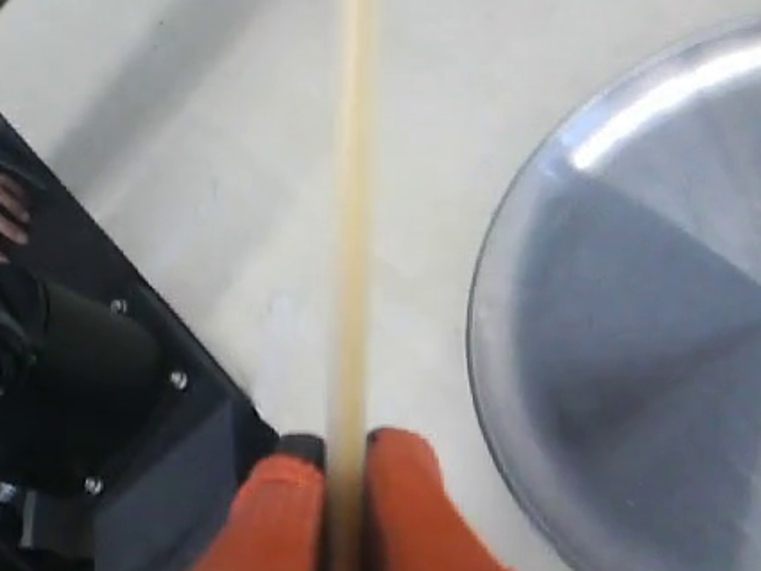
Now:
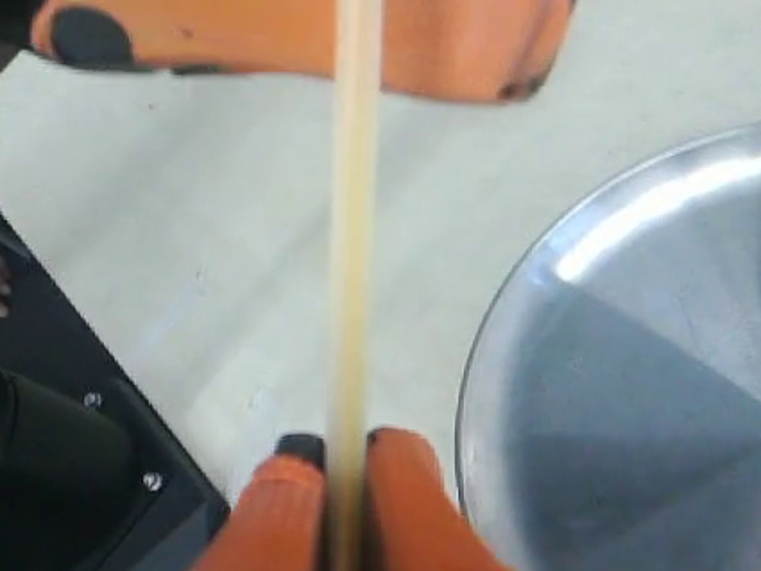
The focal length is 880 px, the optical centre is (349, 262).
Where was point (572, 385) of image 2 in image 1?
[578, 278]
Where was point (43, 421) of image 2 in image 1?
[73, 324]
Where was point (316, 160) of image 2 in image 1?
[327, 71]
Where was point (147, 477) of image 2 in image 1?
[174, 375]
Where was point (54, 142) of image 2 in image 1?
[67, 63]
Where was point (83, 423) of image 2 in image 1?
[110, 327]
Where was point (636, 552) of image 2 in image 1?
[638, 429]
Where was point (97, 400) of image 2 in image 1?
[123, 306]
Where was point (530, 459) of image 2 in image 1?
[539, 348]
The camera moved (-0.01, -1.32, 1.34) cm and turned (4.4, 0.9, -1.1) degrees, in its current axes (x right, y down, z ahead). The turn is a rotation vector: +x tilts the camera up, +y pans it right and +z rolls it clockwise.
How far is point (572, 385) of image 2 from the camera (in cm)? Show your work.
Same point in image 1: (578, 278)
Lens distortion: small
With the camera's turn undone = (578, 278) rotated by (-4.4, -0.9, 1.1) degrees = (563, 350)
Disparity in y = 350 - 385 = -35 px
Pixels from centre = 350 - 262 = 88 px
Depth = (focal length * move down - pixels from centre * move ahead) / disparity = (880 * (-1.32) - 88 * 1.34) / (-35) = (-1161.6 - 117.92) / (-35) = -1279.52 / (-35) = 36.6 cm
